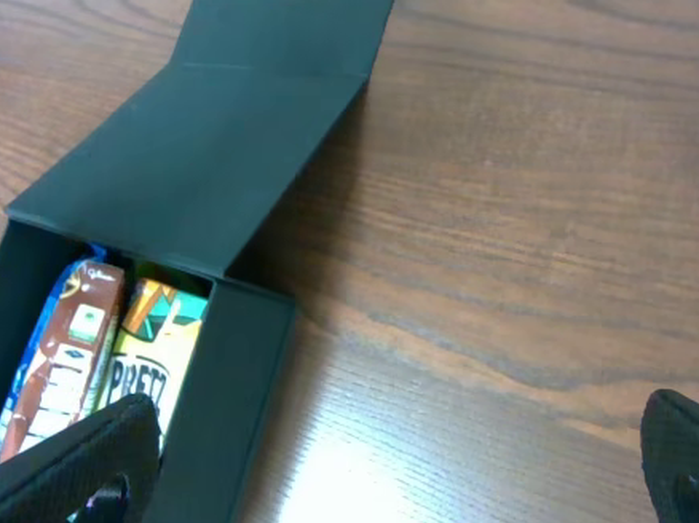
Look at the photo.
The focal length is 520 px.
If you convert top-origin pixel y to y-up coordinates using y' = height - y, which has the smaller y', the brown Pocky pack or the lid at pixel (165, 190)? The brown Pocky pack.
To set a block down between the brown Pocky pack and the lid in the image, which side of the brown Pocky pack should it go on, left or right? Right.
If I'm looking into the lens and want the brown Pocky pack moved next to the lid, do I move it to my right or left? Left.
